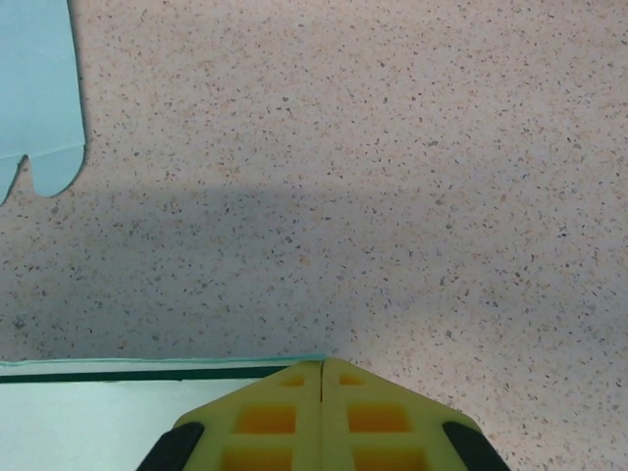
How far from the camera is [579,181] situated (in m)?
0.258

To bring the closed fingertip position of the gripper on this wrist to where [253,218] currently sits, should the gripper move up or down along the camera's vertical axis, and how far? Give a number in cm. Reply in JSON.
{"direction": "up", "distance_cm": 4.8}

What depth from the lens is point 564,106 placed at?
0.276m

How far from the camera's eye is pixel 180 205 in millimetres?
249

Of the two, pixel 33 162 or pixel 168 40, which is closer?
pixel 33 162

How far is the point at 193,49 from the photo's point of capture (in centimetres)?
28.8

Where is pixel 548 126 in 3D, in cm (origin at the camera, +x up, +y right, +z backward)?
(8.1, 16.5, -27.1)

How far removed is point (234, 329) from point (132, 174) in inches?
4.95

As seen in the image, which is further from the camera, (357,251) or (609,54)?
(609,54)

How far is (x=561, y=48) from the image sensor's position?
0.292m

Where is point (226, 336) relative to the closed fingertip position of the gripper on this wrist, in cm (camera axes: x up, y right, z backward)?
(-2.2, -5.4, -13.2)

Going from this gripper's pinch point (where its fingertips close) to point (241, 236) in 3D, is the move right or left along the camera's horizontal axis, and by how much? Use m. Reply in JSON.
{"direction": "left", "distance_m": 0.048}

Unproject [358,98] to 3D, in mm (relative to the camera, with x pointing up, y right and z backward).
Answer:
(102, 31, -276)

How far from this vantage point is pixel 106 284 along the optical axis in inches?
9.19

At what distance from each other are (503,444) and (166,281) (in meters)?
0.215

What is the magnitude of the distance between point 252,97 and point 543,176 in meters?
0.209

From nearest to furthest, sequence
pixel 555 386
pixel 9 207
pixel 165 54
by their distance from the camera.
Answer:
pixel 555 386
pixel 9 207
pixel 165 54

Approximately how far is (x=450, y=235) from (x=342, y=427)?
20.1 centimetres

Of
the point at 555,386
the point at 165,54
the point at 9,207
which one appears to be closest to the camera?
the point at 555,386

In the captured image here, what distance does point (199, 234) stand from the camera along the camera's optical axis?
9.59 inches

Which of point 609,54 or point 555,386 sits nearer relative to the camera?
point 555,386

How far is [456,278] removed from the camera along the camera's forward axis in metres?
0.236

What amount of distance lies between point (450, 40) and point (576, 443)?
11.06 inches

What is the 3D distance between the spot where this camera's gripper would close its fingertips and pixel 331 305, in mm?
138

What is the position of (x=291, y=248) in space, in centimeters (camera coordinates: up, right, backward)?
(-0.6, -1.5, -24.1)

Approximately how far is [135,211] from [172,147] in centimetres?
5.1

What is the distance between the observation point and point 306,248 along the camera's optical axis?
0.241 meters
